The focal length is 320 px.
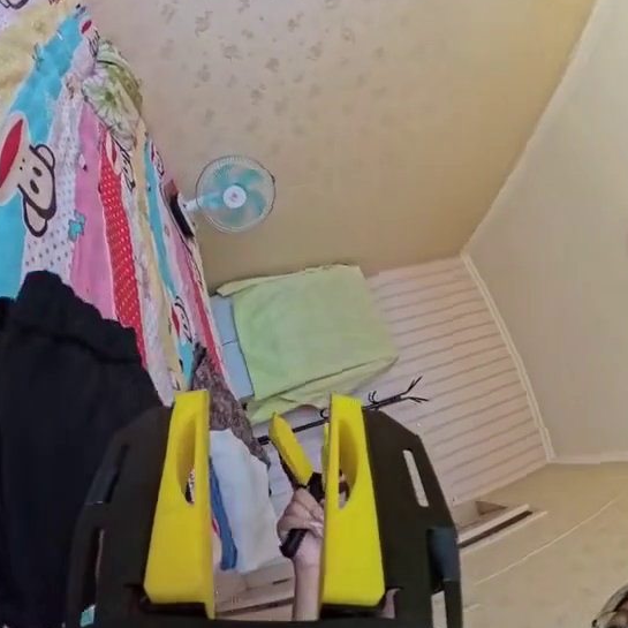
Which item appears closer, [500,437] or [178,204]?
[178,204]

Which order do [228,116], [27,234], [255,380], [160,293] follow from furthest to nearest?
[255,380], [228,116], [160,293], [27,234]

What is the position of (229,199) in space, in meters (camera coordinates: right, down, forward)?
(-0.346, -0.505, 1.366)

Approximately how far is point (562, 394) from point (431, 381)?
3.631ft

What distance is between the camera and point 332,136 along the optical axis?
1.559m

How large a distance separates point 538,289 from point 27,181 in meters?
2.822

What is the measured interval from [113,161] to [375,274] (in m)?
2.366

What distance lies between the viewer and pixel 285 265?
2.379 metres

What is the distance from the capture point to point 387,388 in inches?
96.38

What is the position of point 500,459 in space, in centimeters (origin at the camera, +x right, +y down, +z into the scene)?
(158.6, 108.6, 227.4)

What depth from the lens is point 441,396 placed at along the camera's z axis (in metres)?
2.459

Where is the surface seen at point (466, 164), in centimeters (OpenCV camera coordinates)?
(99.0, -102.1, 196.8)

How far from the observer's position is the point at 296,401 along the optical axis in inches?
85.96

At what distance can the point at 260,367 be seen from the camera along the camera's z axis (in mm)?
2118

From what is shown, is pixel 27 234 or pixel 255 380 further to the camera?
pixel 255 380

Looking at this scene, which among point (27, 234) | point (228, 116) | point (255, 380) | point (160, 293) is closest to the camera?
point (27, 234)

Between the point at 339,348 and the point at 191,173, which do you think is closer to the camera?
the point at 191,173

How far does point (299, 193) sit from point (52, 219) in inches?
61.33

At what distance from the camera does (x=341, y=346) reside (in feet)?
7.446

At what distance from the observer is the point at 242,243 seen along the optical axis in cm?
203.8

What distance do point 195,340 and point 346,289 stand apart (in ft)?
5.310

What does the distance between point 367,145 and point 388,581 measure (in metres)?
1.902

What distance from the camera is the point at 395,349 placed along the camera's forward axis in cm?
235.7
